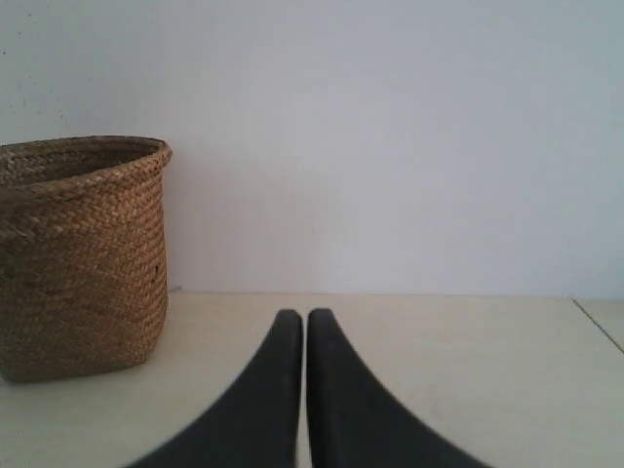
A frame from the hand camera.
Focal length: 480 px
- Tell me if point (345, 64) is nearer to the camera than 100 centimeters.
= yes
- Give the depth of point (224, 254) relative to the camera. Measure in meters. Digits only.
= 0.711
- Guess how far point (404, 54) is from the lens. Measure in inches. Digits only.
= 23.4
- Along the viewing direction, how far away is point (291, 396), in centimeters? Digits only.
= 7.7
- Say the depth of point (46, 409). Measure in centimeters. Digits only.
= 50.0
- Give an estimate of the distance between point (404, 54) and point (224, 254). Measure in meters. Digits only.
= 0.372
